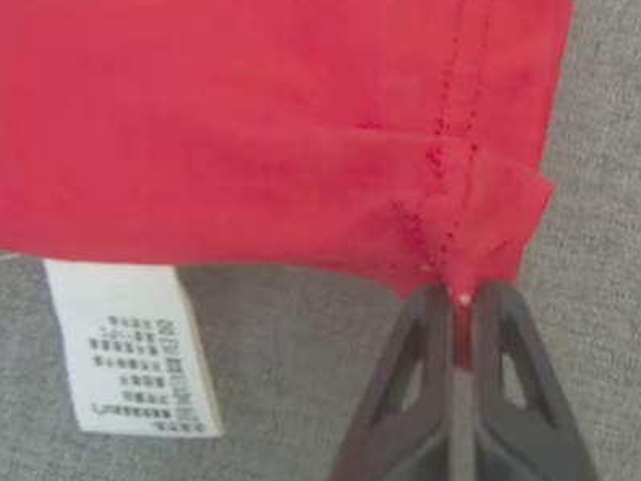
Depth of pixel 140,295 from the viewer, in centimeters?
Approximately 13.8 centimeters.
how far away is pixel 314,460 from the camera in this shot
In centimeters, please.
Approximately 15.4 centimeters.
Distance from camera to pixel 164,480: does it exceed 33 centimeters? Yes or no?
No.
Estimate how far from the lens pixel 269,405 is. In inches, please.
Approximately 6.2 inches.
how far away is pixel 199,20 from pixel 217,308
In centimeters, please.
Approximately 5.6 centimeters.
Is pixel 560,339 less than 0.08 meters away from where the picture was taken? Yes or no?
No.
